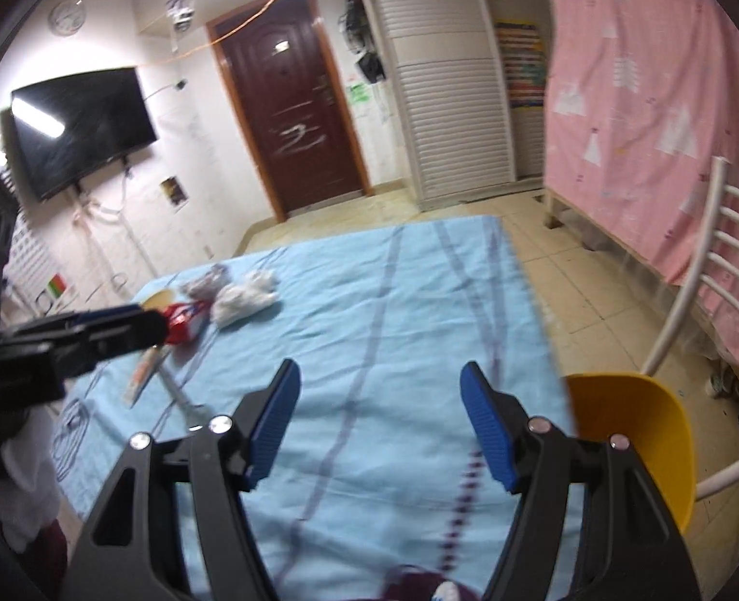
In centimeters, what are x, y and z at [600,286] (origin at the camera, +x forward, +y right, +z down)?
(107.9, 107.5, -5.9)

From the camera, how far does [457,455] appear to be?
0.132m

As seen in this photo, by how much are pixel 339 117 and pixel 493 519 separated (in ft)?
8.481

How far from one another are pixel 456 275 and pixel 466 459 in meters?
0.151

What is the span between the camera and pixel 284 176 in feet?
7.850

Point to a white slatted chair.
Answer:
(702,261)

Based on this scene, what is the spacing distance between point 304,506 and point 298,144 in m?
2.603

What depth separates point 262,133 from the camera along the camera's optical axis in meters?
2.122

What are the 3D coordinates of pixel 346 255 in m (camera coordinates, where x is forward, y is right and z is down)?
(0.304, -0.024, -0.046)

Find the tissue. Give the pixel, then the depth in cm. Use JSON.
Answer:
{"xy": [245, 291], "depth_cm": 27.2}

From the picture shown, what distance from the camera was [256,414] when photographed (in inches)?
3.18

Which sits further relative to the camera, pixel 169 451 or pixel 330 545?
pixel 330 545

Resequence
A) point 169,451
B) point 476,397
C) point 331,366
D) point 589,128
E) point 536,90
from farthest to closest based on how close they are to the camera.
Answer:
1. point 536,90
2. point 589,128
3. point 331,366
4. point 476,397
5. point 169,451

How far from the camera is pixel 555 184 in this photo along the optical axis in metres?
1.269

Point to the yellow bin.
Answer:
[630,425]

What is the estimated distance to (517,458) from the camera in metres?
0.065

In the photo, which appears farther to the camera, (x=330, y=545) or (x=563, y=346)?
(x=563, y=346)

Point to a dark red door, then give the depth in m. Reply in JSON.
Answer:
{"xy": [298, 111], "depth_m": 2.047}

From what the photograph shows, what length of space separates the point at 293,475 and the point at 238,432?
0.310ft

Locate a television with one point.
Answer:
[79,129]

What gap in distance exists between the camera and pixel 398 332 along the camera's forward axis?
211 mm

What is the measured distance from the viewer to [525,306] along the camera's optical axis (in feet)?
0.636

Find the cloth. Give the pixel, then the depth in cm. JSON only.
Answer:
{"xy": [374, 305], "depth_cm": 23.8}
